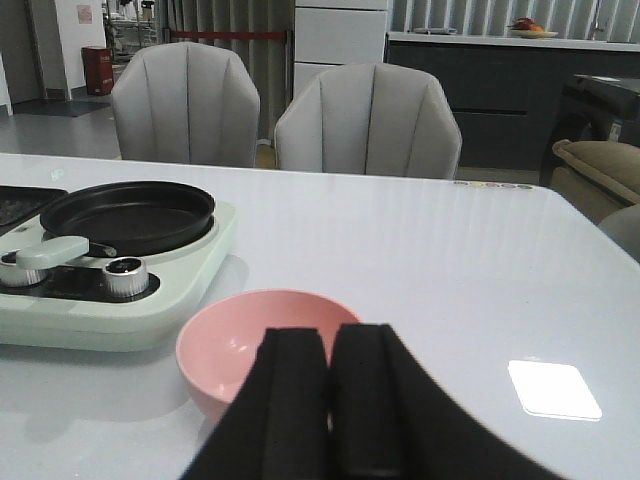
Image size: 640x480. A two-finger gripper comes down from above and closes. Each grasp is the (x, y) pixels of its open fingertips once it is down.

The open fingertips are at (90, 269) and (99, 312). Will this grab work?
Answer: No

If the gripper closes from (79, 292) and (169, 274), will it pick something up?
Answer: Yes

